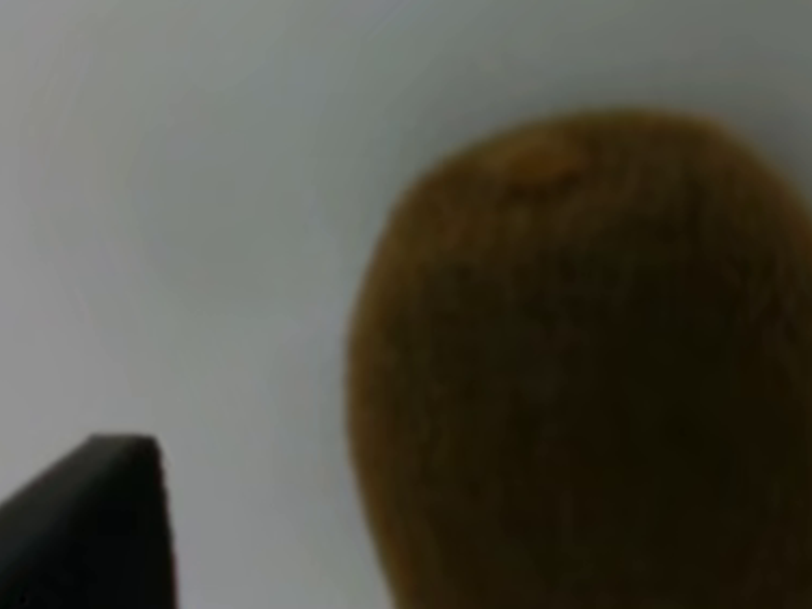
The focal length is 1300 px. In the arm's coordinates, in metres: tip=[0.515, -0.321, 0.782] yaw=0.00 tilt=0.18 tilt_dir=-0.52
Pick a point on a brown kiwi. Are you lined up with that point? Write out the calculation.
Brown kiwi: at (646, 279)
Where the gripper would land: (580, 312)
Error right in the image: about 0.008 m
Error up in the image: about 0.002 m
Image right, in the arm's axes = (cos(yaw), sin(yaw)) = (cos(0.00), sin(0.00)) = (1.000, 0.000)
Image up, in the arm's axes = (-sin(yaw), cos(yaw)) = (0.000, 1.000)
Move = error right * image right + error up * image up = 0.008 * (1.000, 0.000) + 0.002 * (0.000, 1.000) = (0.008, 0.002) m
New position = tip + move = (0.515, -0.321) + (0.008, 0.002) = (0.523, -0.319) m
Distance to move = sqrt(0.008^2 + 0.002^2) = 0.008 m
Lined up (within 0.02 m)? 0.008 < 0.02, so yes
